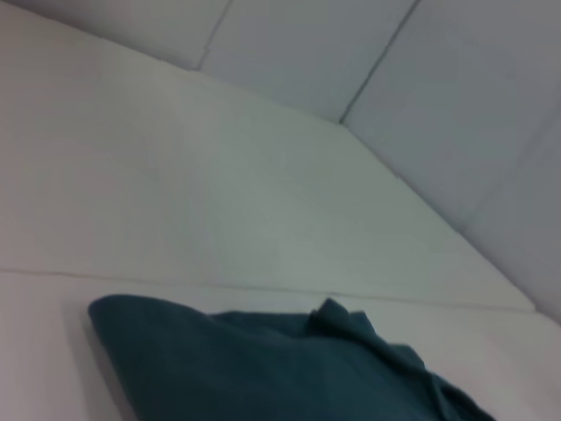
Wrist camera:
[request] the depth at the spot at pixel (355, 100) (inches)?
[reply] approx. 48 inches
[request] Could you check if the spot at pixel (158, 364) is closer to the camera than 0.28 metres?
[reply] no
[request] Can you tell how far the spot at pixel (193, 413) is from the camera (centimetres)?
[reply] approx. 33 centimetres
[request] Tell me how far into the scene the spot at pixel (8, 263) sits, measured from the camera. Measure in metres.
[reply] approx. 0.37 metres
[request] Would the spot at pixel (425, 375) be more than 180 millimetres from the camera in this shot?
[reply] yes
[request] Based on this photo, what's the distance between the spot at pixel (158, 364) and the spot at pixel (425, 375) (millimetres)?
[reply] approx. 197 millimetres
